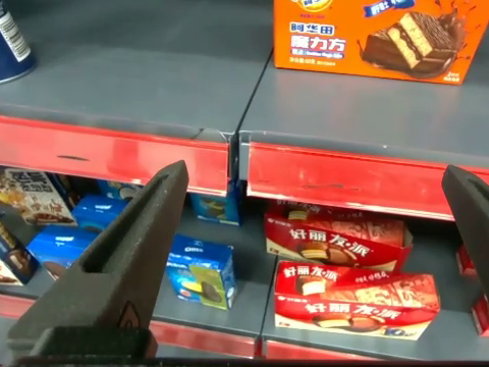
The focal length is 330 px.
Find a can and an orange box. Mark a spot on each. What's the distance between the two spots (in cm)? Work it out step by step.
Can: pixel (2, 60), depth ≈ 25.3 cm
Orange box: pixel (408, 40), depth ≈ 24.7 cm
Offset across the image ≈ 31.1 cm
Depth offset = 25.3 - 24.7 = 0.6 cm
Straight-line distance = sqrt(offset across the image^2 + depth offset^2) = sqrt(31.1^2 + 0.6^2) = 31.1 cm
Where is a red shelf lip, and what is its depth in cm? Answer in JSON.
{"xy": [69, 149], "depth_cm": 23.3}
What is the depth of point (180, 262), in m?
0.446
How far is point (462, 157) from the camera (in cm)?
20.5
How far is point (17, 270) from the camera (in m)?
0.511
